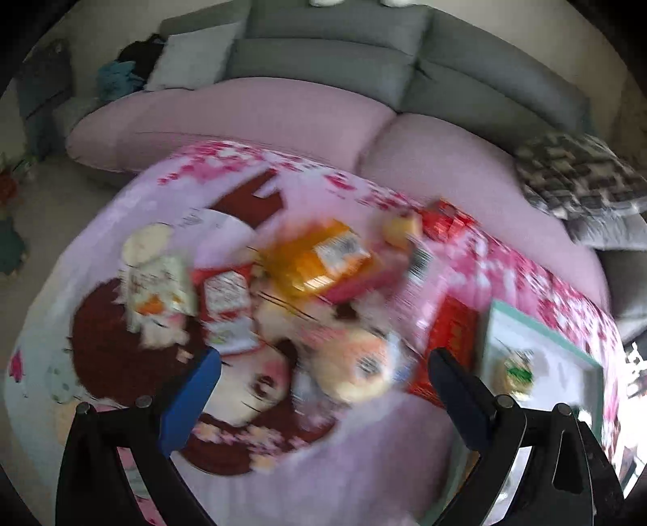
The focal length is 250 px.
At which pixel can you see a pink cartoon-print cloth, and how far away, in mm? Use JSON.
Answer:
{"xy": [355, 457], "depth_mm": 153}

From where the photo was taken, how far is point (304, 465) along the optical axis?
0.147 meters

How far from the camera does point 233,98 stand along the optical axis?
0.534 metres

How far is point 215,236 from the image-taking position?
239 mm

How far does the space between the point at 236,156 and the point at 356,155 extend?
0.236 meters

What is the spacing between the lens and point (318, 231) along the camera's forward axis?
0.210m

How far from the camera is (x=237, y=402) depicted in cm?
16.8

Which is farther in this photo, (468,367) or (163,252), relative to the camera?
(163,252)

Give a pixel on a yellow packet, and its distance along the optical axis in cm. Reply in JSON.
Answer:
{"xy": [319, 259], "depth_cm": 19.9}

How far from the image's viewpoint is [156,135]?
0.462m

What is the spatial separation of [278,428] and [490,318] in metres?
0.212

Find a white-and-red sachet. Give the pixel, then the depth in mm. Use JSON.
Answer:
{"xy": [228, 308], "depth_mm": 187}

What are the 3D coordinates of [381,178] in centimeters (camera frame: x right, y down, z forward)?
(10.1, -17.0, 39.0)

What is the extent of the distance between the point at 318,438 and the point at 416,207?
0.304m

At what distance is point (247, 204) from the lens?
0.890ft

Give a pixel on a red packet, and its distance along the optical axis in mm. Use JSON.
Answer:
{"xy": [452, 340], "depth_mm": 205}

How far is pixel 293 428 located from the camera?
0.162 meters

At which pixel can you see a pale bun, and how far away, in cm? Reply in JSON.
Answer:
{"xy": [355, 372], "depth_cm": 14.9}

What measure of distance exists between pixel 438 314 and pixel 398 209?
0.158m

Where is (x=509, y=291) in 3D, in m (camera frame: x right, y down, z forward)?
(0.245, 0.016, 0.259)

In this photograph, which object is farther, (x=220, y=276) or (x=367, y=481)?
(x=220, y=276)

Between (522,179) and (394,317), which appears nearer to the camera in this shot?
(394,317)
